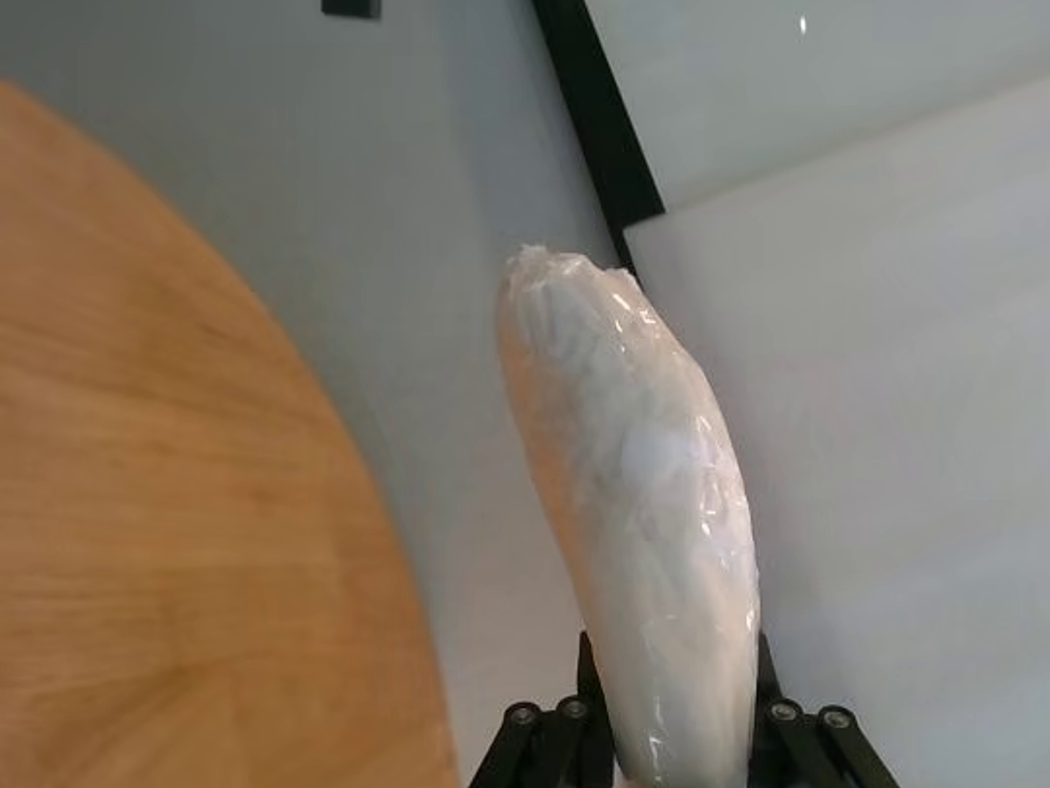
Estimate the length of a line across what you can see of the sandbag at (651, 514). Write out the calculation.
Real size ≈ 3.8 cm
Opposite edges: (558, 543), (744, 486)
Apparent size = √((744 − 558)² + (543 − 486)²) = 195 px
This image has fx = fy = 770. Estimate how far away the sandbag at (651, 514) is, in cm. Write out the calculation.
Depth = focal length × real size ÷ apparent size = 770 × 3.8 ÷ 195 = 15.0 cm
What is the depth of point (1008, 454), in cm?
55.4
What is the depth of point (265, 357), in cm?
51.1
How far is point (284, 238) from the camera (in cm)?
81.4
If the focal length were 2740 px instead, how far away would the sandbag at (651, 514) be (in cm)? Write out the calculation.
Depth = focal length × real size ÷ apparent size = 2740 × 3.8 ÷ 195 = 53.4 cm
